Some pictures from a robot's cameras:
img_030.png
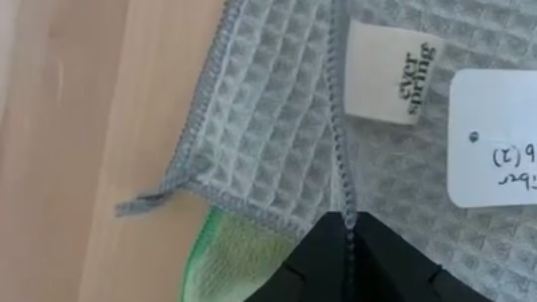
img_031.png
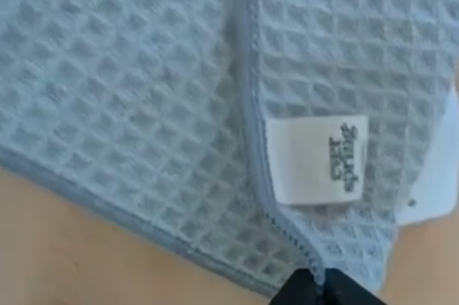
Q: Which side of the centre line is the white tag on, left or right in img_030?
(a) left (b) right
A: b
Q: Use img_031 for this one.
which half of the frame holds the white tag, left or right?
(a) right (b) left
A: a
